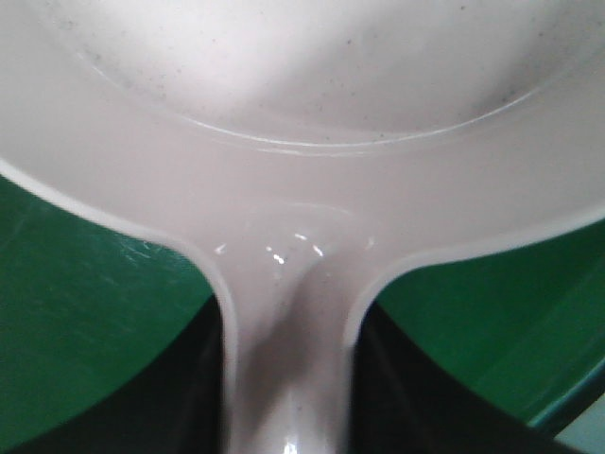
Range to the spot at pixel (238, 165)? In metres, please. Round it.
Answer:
Around 0.14m
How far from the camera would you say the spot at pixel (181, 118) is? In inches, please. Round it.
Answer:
Around 6in
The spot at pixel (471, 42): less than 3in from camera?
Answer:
No
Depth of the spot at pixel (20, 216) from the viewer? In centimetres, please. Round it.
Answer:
Around 19cm
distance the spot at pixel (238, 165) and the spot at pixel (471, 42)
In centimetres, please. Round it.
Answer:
Around 8cm
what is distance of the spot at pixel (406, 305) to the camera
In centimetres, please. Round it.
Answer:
Around 19cm
